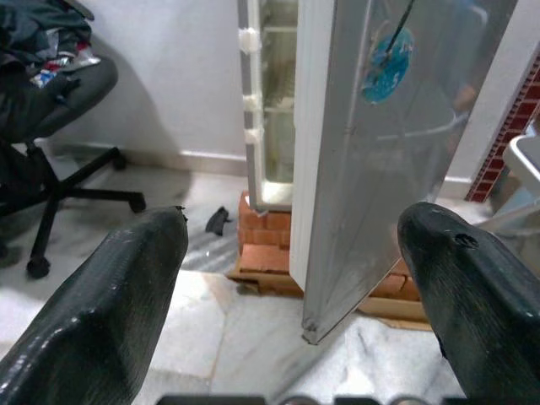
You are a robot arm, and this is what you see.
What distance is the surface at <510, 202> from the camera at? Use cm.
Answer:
106.5 cm
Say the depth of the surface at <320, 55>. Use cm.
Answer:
30.6 cm
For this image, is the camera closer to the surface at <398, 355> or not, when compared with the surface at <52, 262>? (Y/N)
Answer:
Y
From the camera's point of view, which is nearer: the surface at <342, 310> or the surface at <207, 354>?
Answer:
the surface at <342, 310>
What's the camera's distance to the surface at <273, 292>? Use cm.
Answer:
95.5 cm
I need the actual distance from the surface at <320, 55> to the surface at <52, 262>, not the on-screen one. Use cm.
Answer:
107.3 cm
